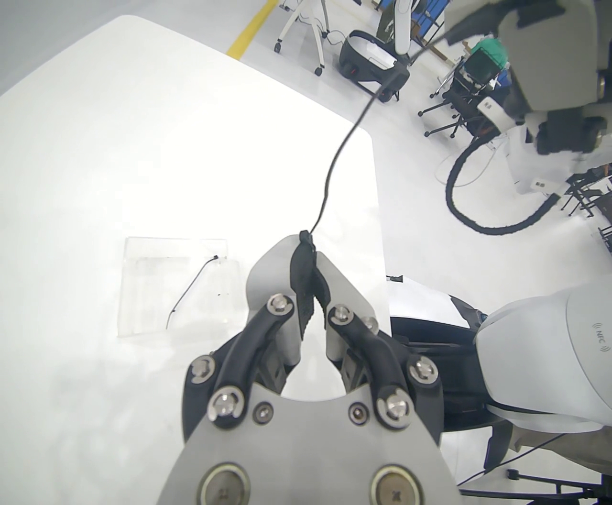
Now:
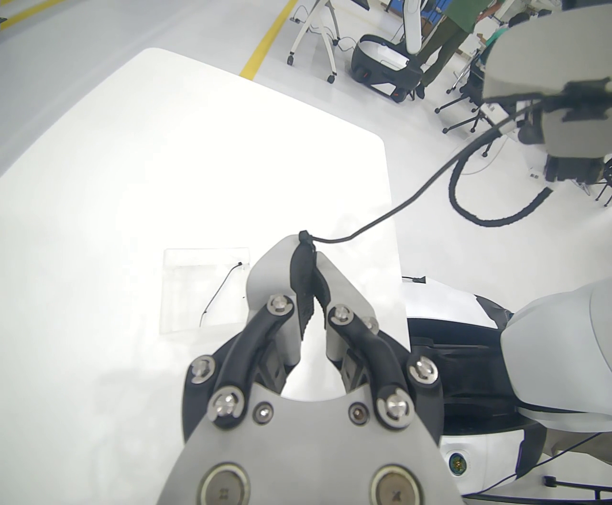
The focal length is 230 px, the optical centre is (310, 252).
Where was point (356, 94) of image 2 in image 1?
[343, 90]
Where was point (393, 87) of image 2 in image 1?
[379, 86]
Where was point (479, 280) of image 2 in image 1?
[449, 281]
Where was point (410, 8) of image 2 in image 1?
[402, 8]
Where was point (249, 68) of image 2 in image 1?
[234, 51]
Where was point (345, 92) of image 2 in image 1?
[332, 86]
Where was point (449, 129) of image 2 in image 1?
[431, 133]
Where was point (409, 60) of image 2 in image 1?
[396, 61]
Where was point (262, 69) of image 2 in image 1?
[247, 53]
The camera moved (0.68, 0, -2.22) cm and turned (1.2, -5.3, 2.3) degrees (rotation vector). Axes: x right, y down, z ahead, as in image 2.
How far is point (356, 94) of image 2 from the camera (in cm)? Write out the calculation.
Match in image 1: (343, 90)
Lens distortion: small
Without the rotation = (343, 90) rotated by (-1.2, 5.3, -2.3) degrees = (358, 93)
Disparity in x = 358 - 356 = 2 px, too small to triangulate
Depth ≈ 205.0 cm
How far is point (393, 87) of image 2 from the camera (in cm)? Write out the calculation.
Match in image 1: (379, 86)
Lens distortion: too large to triangulate
Depth ≈ 218.0 cm
